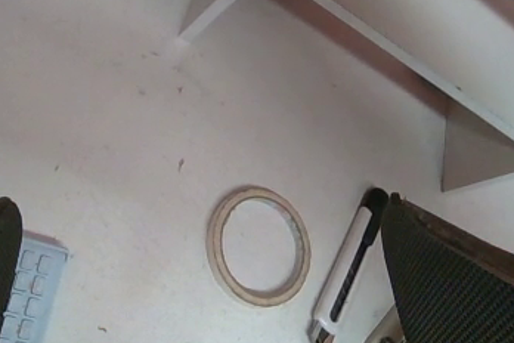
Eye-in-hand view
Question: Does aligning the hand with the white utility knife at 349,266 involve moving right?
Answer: Yes.

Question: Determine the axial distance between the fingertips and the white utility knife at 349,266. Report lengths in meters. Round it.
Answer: 0.15

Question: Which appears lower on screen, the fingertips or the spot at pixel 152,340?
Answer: The spot at pixel 152,340.

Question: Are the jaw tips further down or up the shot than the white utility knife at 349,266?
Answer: Up.

